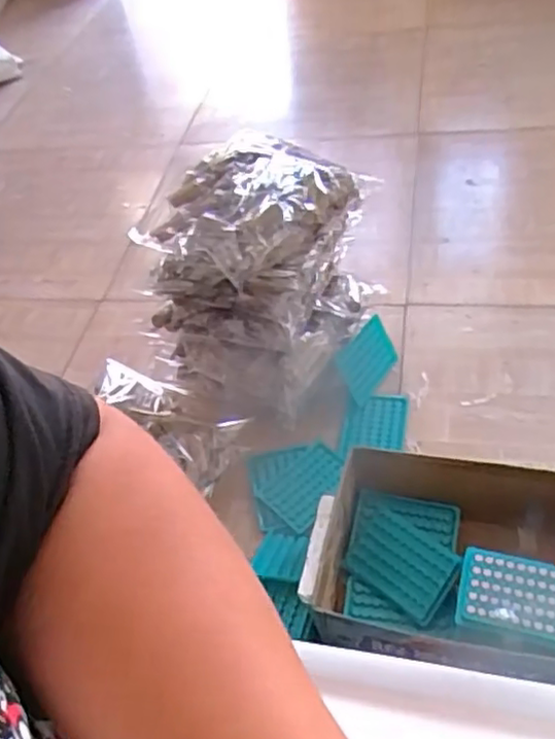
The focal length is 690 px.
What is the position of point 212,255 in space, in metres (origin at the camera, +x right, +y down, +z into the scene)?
(-0.086, -0.150, 0.905)

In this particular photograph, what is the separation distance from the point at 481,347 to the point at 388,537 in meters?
0.448

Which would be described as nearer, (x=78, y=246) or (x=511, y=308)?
(x=511, y=308)

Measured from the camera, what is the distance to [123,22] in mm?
2135

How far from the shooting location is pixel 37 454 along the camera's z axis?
0.266m

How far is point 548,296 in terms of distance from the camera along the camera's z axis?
1.294 meters

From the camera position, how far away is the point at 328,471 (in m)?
1.046

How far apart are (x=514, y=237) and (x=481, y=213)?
12.3cm

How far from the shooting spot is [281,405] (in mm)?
1011

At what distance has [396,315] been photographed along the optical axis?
4.120 feet

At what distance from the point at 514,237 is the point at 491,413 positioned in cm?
49.6

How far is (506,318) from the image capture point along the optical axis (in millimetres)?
1263

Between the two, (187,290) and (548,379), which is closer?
(187,290)

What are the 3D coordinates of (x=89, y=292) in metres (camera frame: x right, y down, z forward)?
(-0.380, -0.155, 1.381)

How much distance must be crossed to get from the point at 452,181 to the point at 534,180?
18.4cm

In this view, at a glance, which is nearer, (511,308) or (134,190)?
(511,308)

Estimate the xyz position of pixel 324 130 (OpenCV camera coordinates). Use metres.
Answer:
(0.123, -0.624, 1.794)

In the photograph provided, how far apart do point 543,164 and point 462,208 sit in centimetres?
28.5

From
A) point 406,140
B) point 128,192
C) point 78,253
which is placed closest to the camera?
point 78,253

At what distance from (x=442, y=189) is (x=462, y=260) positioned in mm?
286

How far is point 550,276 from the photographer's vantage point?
1.338m

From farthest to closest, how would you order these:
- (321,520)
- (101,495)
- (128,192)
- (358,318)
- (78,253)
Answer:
(128,192) > (78,253) > (358,318) > (321,520) > (101,495)

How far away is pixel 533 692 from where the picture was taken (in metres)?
0.261
